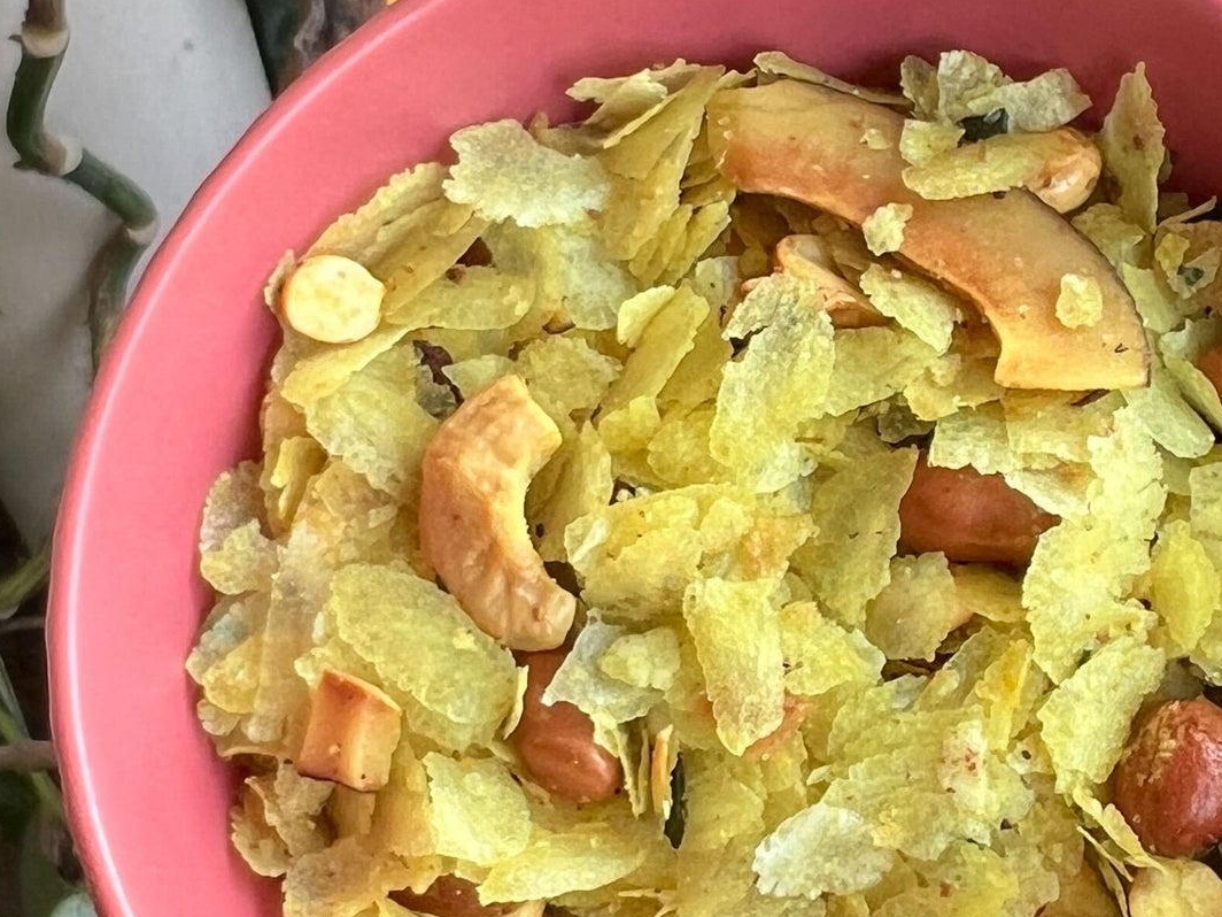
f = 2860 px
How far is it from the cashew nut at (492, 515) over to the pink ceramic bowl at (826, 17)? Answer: 5.6 cm
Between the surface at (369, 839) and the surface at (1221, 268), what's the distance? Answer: 9.4 cm
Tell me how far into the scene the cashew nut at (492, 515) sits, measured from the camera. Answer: 25.2 cm
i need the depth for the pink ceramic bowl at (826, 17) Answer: 26.1 cm
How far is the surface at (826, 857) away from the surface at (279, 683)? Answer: 5.1 cm
